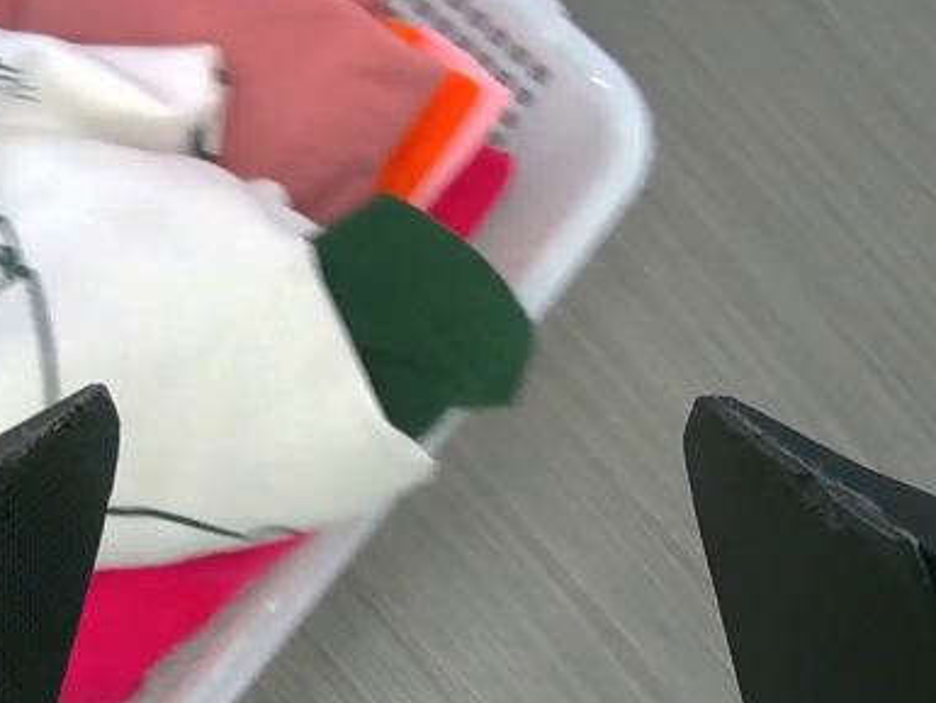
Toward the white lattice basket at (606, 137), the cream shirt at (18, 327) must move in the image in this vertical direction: up.
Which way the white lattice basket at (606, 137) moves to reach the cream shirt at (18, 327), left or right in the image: left.
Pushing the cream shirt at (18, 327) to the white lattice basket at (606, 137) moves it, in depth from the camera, farther
